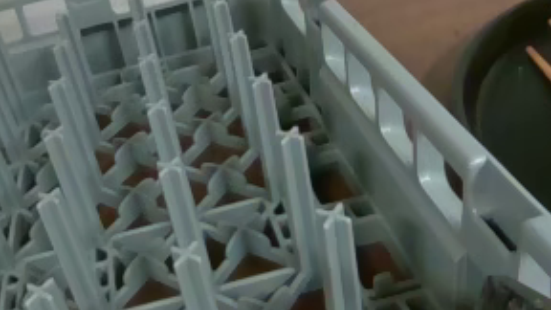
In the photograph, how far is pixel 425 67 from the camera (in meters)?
0.471

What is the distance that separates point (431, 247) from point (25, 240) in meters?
0.231

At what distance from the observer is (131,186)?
1.300 feet

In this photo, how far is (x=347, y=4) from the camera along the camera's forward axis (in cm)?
58.0

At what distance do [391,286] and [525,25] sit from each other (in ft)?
0.888

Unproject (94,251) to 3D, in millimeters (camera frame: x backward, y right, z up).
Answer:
(-334, -99, -53)

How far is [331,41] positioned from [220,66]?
13.5cm

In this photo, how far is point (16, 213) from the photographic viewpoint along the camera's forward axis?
14.49 inches

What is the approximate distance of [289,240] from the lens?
326 millimetres

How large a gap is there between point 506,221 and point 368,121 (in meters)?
0.113

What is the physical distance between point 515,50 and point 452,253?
257 mm

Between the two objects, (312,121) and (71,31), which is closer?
(312,121)

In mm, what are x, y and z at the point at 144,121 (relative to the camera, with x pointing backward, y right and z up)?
(-450, -97, 25)

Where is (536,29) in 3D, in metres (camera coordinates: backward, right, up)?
(-0.484, 0.190, 0.094)

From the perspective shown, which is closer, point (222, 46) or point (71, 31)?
point (222, 46)

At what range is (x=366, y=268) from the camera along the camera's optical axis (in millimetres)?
319

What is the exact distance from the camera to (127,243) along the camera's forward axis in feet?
1.128

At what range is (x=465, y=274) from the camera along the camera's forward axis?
0.258 meters

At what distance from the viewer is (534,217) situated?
20.3 cm

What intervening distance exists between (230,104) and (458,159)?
8.92 inches
